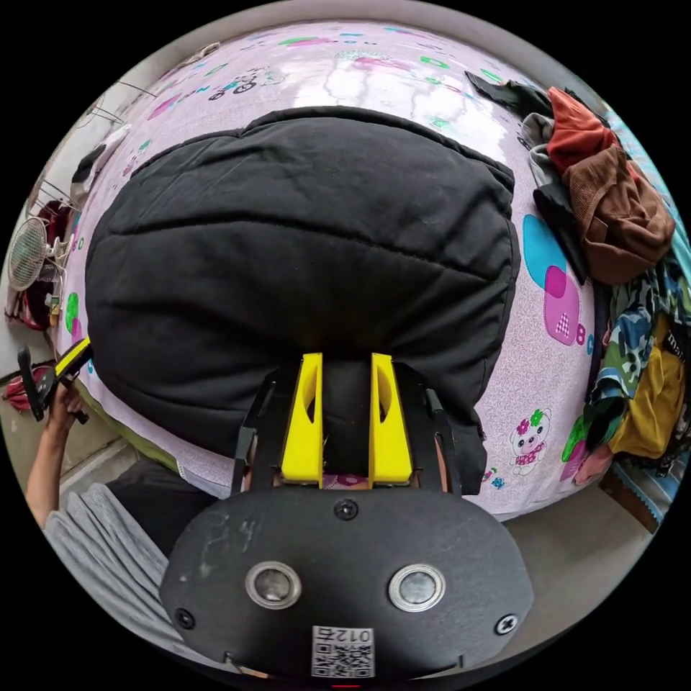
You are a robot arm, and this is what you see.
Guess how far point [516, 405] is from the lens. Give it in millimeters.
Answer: 429 mm.
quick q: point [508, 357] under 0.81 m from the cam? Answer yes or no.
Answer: Yes.
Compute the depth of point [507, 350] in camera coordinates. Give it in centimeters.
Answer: 40.6 cm.
